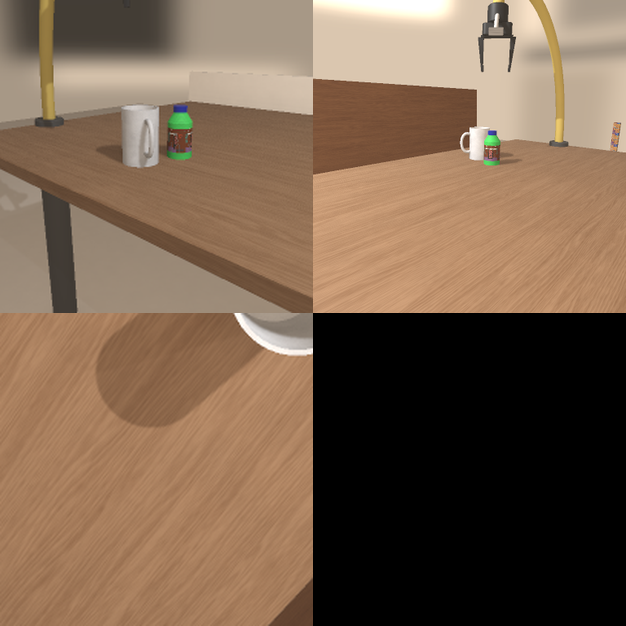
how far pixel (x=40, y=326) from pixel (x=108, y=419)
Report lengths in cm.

8.6 cm

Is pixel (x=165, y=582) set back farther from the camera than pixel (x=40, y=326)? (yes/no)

yes

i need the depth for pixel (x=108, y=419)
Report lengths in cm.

44.3 cm

